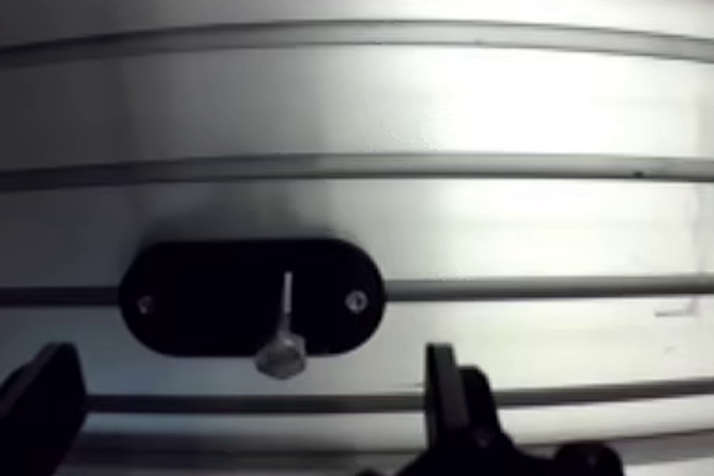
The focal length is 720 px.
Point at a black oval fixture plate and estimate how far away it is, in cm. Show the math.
Location: (199, 287)
Edge pixels: (119, 301), (383, 295)
Size in the image = √((383 - 119)² + (301 - 295)²) = 264 px
Physical size ≈ 10.3 cm
Distance = focal length · physical size / size in the image = 720 · 10.3 / 264 = 28.1 cm
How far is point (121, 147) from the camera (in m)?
0.257
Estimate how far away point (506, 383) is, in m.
0.296
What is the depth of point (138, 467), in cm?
29.3
